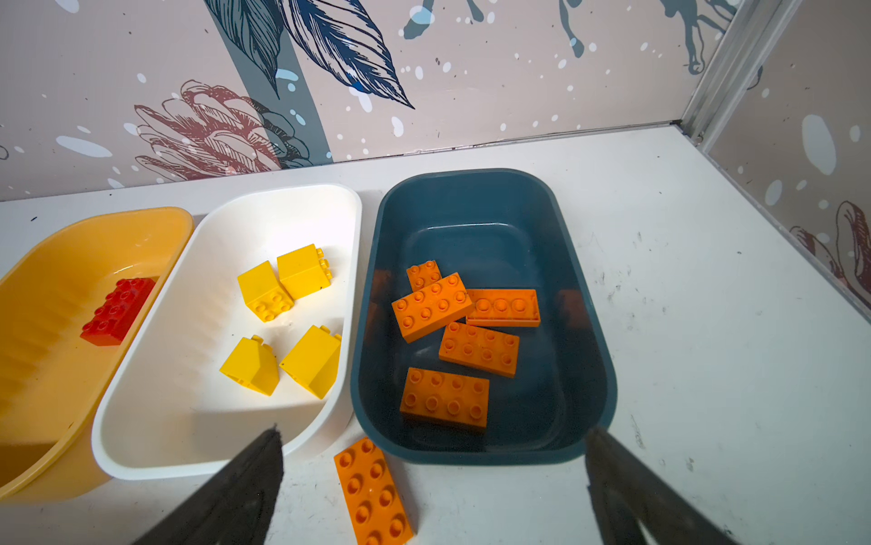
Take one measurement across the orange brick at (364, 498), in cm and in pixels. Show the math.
Actual size ≈ 3.3 cm
Endpoints: (346, 505), (395, 487)
Size in pixels = √((395 − 346)² + (505 − 487)²) = 52 px
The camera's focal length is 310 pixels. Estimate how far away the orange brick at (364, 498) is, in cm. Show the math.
Distance from the camera = focal length × actual size / size in pixels = 310 × 3.3 / 52 = 19.7 cm
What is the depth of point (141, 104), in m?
0.429
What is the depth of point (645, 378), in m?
0.243
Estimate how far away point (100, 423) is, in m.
0.190
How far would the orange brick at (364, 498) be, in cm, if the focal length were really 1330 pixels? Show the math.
Distance from the camera = focal length × actual size / size in pixels = 1330 × 3.3 / 52 = 84.4 cm
